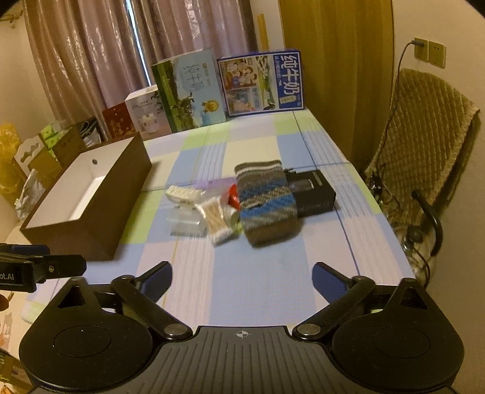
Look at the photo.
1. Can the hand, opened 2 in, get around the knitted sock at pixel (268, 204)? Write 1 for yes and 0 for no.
0
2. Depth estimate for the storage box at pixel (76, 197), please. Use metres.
roughly 0.544 m
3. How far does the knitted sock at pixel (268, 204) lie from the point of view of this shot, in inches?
roughly 13.9 in
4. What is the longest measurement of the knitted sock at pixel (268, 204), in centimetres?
roughly 13.6 cm
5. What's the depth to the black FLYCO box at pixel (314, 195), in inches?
roughly 14.6 in
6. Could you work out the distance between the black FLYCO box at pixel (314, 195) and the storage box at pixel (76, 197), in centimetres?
roughly 64.2 cm
